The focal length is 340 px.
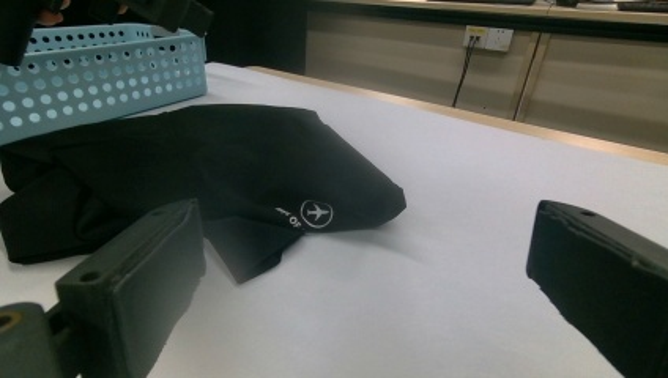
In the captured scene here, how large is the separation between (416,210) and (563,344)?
0.123 meters

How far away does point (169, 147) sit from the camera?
0.257m

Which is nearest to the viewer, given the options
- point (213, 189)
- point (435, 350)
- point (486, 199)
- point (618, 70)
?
point (435, 350)

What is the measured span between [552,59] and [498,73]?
0.590 ft

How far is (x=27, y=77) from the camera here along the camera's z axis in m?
0.332

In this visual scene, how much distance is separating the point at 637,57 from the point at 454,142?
1175mm

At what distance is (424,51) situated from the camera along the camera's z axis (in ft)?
4.738

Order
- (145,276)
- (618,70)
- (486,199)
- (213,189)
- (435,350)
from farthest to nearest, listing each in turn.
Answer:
(618,70) > (486,199) > (213,189) > (435,350) > (145,276)

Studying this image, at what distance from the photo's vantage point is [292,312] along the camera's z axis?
18.3cm

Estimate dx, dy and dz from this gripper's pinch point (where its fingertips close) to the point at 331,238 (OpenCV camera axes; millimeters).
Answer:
(-10, 28, 122)

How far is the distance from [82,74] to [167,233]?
39.6 centimetres

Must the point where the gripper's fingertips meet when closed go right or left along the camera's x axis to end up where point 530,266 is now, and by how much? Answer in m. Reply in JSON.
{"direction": "right", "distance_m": 0.044}

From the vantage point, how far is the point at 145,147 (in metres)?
0.252

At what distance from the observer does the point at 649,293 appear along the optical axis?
6.1cm

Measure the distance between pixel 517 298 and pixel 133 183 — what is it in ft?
0.815

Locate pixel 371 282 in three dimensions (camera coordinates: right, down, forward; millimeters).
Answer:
(22, 55, 202)

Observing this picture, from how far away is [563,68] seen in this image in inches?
47.84

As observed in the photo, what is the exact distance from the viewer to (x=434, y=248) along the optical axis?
0.748 ft

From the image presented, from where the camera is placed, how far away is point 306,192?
0.780ft

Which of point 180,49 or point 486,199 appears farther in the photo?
point 180,49

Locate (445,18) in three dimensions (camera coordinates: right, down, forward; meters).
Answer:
(0.431, -0.659, 1.316)

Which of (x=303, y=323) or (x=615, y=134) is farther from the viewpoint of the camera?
(x=615, y=134)

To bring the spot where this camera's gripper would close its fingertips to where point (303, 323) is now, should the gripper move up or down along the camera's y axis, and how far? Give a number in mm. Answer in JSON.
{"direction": "down", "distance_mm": 64}

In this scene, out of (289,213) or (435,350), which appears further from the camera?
(289,213)

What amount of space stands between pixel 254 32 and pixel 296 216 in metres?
1.243

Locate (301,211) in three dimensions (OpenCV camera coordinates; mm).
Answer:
(-22, 16, 238)

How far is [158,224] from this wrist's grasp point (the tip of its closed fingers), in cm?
6.0
